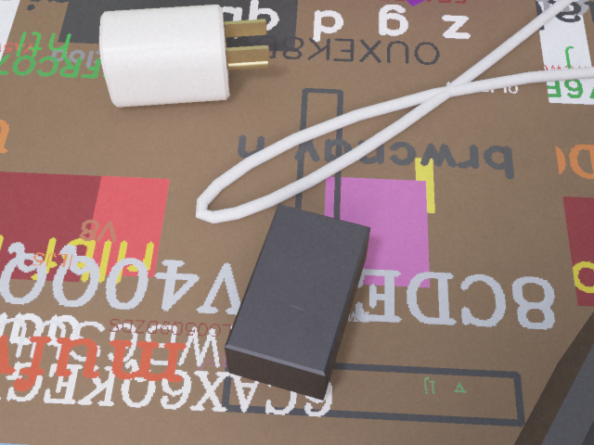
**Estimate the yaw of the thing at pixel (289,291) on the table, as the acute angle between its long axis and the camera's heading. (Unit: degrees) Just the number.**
17

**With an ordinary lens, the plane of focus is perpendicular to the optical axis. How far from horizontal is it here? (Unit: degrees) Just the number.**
32

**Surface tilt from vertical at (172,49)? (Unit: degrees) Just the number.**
46

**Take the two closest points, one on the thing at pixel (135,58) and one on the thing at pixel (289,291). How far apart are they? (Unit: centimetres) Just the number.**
5.7

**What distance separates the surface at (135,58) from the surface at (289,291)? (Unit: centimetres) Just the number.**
9.9

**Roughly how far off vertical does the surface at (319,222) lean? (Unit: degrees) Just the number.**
90

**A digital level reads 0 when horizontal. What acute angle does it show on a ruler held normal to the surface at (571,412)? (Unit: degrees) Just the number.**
90

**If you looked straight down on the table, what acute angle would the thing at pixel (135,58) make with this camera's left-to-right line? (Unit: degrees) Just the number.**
5

